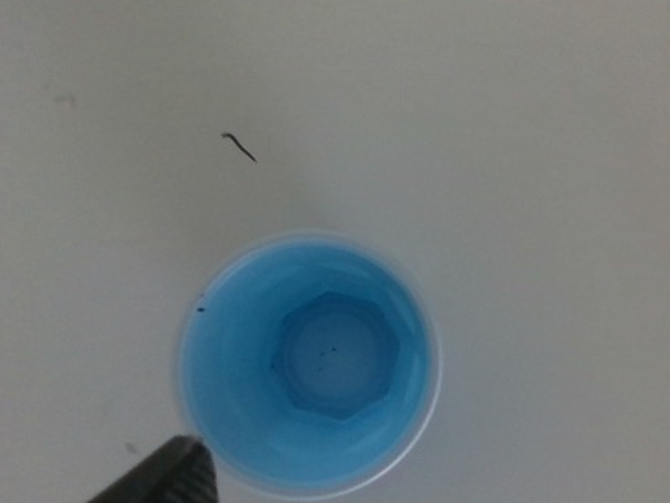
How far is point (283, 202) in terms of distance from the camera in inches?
12.66

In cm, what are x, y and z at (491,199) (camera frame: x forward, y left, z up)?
(31.3, -5.9, 2.0)

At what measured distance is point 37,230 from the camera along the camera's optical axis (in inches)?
13.02

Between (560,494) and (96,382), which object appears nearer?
(560,494)

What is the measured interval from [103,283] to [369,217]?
103mm

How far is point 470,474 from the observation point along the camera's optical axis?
302 millimetres

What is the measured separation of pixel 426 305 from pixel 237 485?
0.096 metres

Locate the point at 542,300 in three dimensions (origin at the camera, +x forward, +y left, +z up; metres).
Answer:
(0.307, -0.078, -0.018)

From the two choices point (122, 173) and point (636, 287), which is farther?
point (122, 173)

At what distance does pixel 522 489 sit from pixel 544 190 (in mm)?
112

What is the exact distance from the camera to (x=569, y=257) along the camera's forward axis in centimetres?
30.7

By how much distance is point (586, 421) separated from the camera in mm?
299

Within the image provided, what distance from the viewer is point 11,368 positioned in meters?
0.326

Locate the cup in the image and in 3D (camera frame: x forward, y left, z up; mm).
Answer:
[311,366], at (310, 9, -43)

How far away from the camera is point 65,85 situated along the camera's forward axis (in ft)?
1.103

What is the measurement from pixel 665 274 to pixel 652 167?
41mm

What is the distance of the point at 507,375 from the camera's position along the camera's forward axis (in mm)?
305
